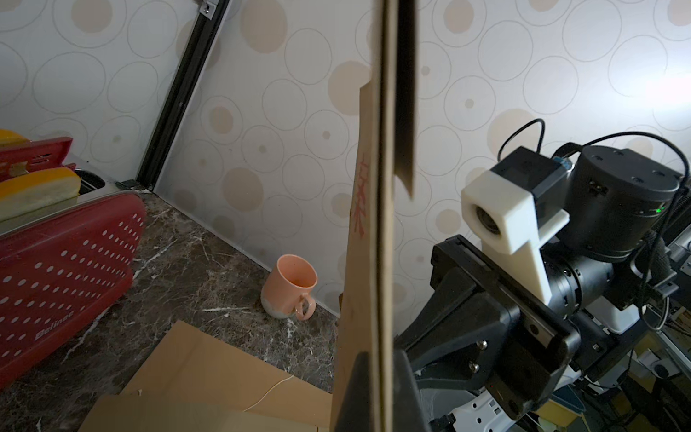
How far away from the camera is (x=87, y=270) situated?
0.412 m

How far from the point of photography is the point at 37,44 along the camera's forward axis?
1.499 feet

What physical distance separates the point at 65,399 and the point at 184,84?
0.557 metres

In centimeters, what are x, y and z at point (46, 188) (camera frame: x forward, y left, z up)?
(34.0, 29.3, 2.8)

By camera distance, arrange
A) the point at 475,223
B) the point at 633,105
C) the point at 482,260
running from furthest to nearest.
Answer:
1. the point at 633,105
2. the point at 482,260
3. the point at 475,223

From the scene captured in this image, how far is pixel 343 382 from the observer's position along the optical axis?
0.315 ft

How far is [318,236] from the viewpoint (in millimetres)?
784

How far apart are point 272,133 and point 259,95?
8.4cm

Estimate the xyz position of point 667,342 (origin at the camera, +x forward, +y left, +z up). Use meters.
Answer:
(0.624, -0.709, -0.262)

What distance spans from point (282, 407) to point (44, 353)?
1.015 ft

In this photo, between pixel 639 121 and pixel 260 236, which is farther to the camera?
pixel 260 236

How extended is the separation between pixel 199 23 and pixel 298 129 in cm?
28.2

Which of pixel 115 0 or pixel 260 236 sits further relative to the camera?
pixel 260 236

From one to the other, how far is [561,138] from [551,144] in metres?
0.023

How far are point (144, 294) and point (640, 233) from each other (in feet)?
2.147

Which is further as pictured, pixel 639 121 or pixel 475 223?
pixel 639 121

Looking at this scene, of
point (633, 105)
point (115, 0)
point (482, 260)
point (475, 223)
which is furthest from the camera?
point (633, 105)

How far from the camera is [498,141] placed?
623mm

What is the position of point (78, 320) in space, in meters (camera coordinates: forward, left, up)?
(0.457, 0.346, -0.125)

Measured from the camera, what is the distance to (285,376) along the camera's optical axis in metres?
0.569

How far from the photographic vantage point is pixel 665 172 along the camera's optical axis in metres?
0.188

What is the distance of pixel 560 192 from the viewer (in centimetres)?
14.8

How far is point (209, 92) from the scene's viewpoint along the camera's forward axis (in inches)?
28.70
